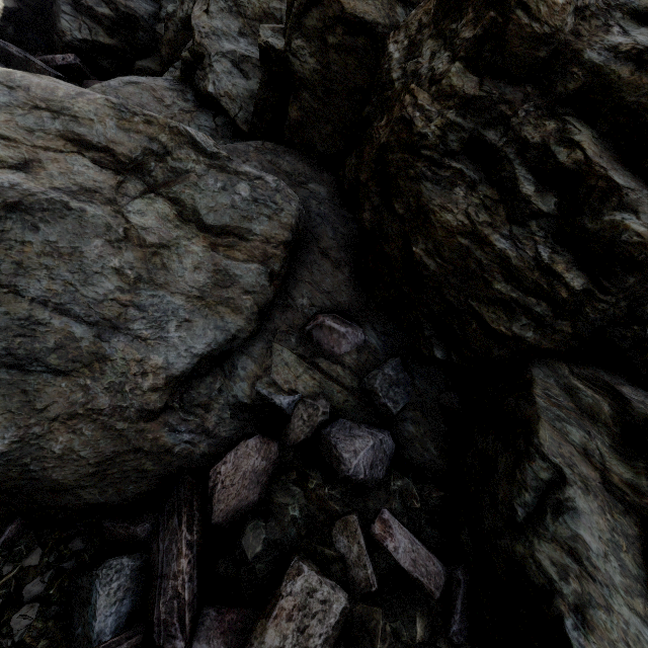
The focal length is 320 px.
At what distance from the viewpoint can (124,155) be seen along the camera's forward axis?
2.97m

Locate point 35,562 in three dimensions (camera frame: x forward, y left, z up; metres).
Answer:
(2.70, 2.40, -1.99)

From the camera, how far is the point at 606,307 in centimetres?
267

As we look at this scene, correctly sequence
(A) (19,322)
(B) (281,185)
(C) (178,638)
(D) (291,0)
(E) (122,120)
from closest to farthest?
(C) (178,638), (A) (19,322), (E) (122,120), (B) (281,185), (D) (291,0)

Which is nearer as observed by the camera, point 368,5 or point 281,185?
point 281,185

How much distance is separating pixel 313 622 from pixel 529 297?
9.77ft

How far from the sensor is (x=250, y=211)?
3584mm

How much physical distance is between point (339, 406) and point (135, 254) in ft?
8.10

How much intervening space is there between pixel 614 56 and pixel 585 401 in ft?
8.91

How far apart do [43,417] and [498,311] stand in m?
3.97

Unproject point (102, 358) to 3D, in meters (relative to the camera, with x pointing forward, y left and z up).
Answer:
(2.78, 1.90, -0.30)

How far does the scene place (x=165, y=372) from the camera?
2.99 metres

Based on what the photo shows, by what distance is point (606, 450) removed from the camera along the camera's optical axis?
2.49 metres

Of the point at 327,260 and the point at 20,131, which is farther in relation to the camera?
the point at 327,260

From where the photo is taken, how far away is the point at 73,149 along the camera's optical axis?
2783 millimetres

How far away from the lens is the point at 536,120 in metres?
2.76

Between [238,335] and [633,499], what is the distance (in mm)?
3475

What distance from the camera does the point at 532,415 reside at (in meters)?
2.65

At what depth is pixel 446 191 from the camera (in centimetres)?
305

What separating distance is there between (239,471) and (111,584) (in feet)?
3.75

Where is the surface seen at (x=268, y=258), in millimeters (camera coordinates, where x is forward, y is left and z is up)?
(3686, 628, 743)

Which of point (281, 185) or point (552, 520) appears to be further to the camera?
point (281, 185)

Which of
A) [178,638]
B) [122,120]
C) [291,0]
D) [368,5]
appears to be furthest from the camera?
[291,0]
